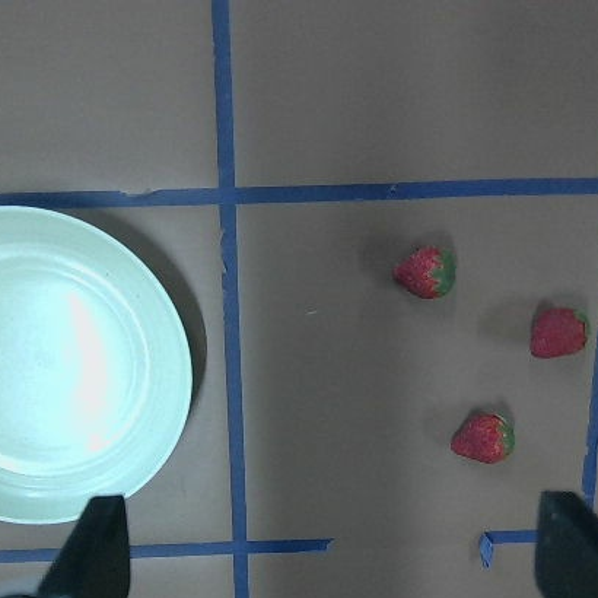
Operator: If the strawberry near (x=426, y=273) were moved to the opposite side of the gripper, would it then be to the left of the gripper from the camera's view?
Robot: yes
Operator: Is more or less of the pale mint-green plate near (x=25, y=365) found on the photo's left half than on its right half?
Robot: more
